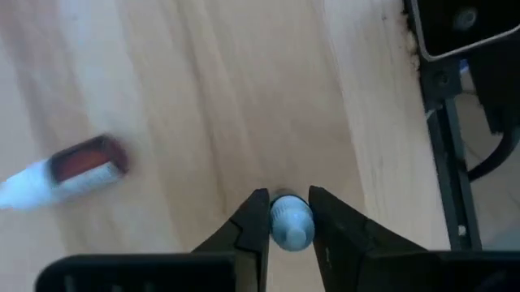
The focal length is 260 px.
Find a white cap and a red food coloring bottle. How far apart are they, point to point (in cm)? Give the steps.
White cap: pixel (290, 221), depth ≈ 8.2 cm
Red food coloring bottle: pixel (73, 165), depth ≈ 9.6 cm
Gap across the image ≈ 8.0 cm
Depth gap = 9.6 − 8.2 = 1.4 cm
Straight-line distance = √(gap across the image² + depth gap²) = √(8.0² + 1.4²) = 8.1 cm
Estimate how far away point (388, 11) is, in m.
0.132
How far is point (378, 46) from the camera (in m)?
0.131
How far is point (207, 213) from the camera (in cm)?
12.0
